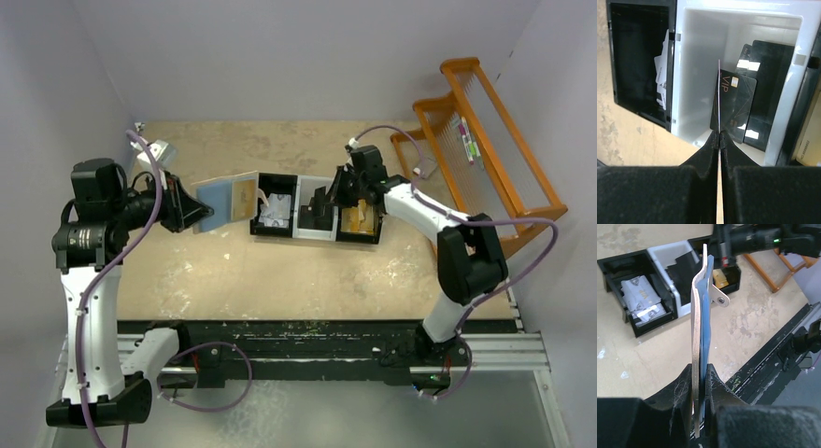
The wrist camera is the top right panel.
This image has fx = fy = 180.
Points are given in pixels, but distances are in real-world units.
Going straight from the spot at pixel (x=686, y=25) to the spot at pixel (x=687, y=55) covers 2.7 cm.
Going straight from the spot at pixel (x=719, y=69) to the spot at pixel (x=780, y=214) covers 21.1 cm.
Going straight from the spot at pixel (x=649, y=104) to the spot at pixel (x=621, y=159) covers 26.9 cm.
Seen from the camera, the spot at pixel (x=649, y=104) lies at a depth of 32.0 cm.
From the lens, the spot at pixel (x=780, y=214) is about 2.9 cm away.
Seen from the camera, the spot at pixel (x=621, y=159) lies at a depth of 50.4 cm.
